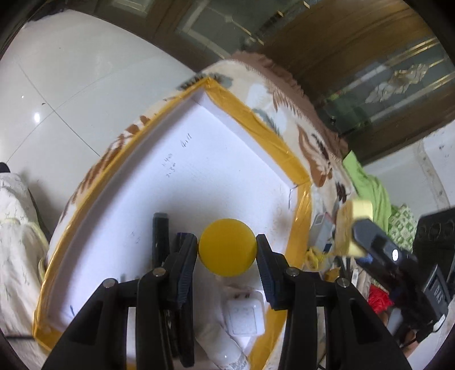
Is the yellow block at pixel column 228, row 246 small enough across to fit a 2 in opening? Format: JSON
=> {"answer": true}
Need depth of the small white bottle from the camera. I need it in inches. Format: JSON
=> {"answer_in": 6}
